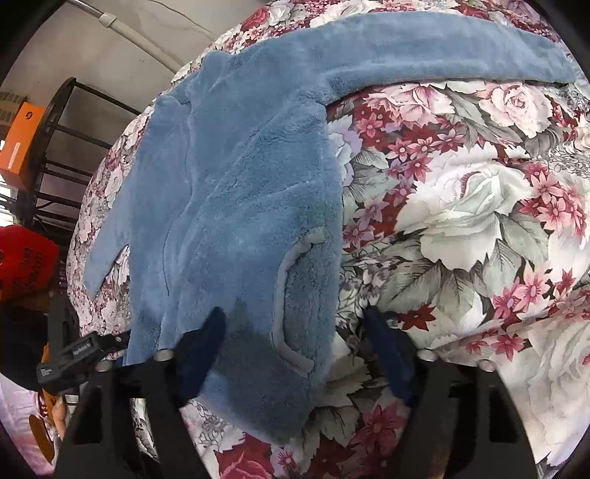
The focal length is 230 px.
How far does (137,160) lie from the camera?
33.4 cm

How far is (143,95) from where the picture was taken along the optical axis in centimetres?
65.5

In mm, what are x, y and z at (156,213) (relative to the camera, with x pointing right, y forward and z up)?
(-207, 294, 54)

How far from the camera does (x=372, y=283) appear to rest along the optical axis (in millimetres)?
142

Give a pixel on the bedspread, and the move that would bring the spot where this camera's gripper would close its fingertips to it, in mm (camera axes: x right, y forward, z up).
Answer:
(461, 203), offset (106, -9, 67)

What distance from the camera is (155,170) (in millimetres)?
299

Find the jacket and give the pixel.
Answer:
(240,184)

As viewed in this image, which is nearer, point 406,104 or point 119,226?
point 406,104

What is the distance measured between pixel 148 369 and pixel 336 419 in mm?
124

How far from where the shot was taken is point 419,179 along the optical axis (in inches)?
5.21

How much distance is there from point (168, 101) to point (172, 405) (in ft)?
1.397

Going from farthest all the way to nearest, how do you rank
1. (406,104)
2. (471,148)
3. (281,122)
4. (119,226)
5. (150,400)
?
(119,226) > (281,122) > (406,104) > (471,148) > (150,400)

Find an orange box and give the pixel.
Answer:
(18, 144)

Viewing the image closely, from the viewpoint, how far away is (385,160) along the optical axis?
15.7cm

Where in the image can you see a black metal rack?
[43,140]

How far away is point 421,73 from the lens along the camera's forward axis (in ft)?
0.467

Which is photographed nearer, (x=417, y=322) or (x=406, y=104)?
(x=417, y=322)

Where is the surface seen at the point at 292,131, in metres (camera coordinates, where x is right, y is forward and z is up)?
(-0.003, 0.183, 0.103)

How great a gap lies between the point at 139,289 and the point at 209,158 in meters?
0.231

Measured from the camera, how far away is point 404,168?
0.468 ft

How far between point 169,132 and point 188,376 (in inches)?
14.30
